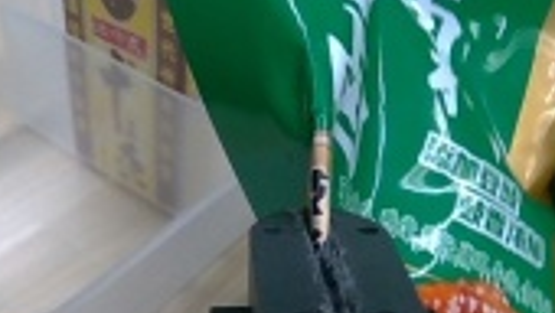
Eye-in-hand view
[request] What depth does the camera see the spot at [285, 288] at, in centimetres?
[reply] About 8.5 cm
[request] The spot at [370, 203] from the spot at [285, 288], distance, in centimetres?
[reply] About 4.8 cm
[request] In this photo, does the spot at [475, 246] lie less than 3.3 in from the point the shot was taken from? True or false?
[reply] False
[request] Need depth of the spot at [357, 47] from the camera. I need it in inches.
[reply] About 5.1 in
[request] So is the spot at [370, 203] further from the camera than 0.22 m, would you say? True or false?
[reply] False
